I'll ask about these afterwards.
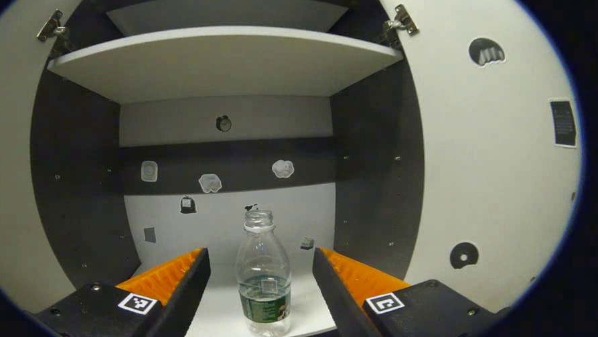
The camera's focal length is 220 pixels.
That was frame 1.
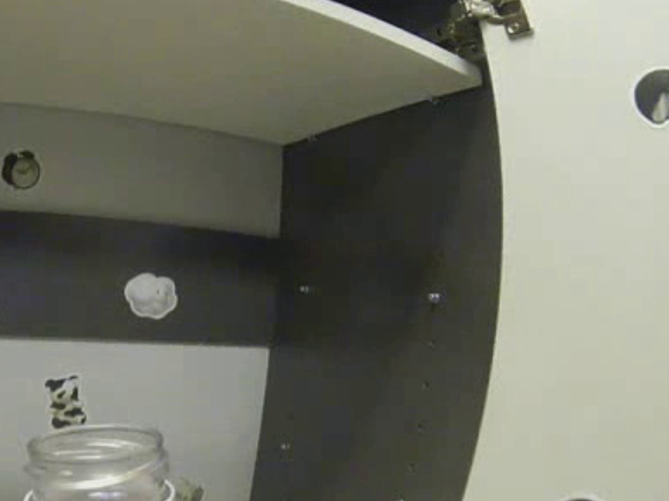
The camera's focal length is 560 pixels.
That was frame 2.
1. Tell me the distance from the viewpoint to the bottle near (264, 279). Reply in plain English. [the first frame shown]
The depth is 186mm.
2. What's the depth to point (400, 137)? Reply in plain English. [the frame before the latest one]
About 293mm.
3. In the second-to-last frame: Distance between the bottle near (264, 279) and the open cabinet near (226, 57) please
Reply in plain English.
I get 306mm.
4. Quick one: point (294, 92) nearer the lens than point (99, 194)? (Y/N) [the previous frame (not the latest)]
N.
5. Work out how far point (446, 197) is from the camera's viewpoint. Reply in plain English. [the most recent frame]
It's about 378mm away.
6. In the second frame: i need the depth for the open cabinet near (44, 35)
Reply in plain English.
Roughly 299mm from the viewpoint.
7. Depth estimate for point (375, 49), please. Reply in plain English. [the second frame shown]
It's roughly 339mm from the lens.
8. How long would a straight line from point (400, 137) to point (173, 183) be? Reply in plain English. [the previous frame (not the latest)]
Close to 429mm.
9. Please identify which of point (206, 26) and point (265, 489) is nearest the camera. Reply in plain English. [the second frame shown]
Point (206, 26) sits closer.
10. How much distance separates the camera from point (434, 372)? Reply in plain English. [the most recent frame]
Roughly 353mm.
